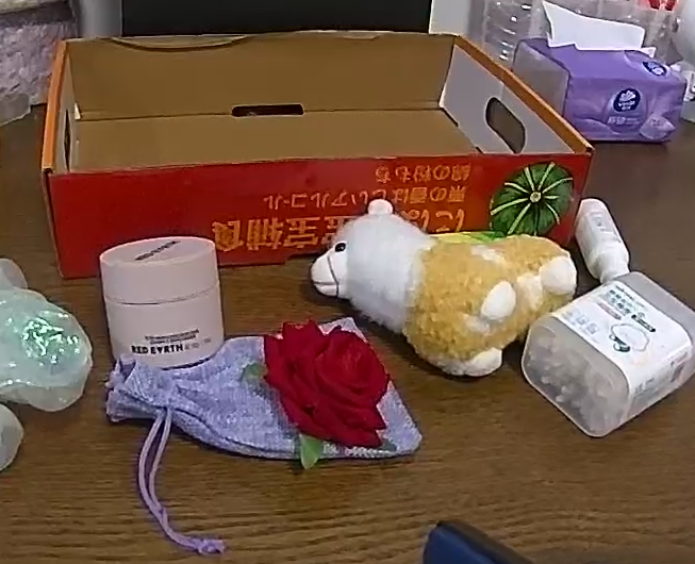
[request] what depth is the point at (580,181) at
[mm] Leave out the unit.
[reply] 496
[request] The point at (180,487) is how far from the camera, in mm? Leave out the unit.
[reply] 326
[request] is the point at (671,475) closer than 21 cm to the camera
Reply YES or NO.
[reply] NO
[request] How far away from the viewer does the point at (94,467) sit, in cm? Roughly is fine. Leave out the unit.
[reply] 33
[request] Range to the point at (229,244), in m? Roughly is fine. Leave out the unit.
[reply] 0.46
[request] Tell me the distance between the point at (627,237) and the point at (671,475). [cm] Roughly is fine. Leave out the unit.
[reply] 23
